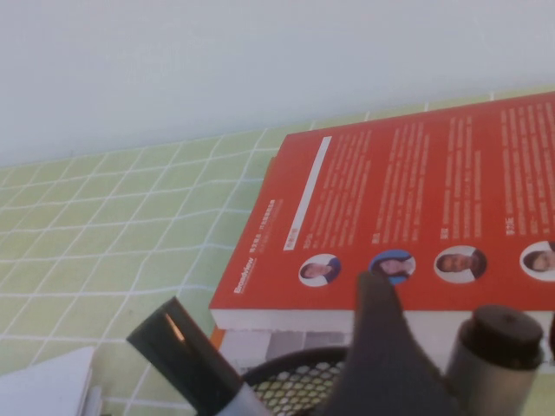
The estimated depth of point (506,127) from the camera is 320 millimeters.
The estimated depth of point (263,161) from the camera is 460 millimeters.
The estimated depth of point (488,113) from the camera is 338 millimeters.
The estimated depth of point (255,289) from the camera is 288 millimeters.
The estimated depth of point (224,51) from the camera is 477 millimeters.
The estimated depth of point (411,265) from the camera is 263 millimeters.
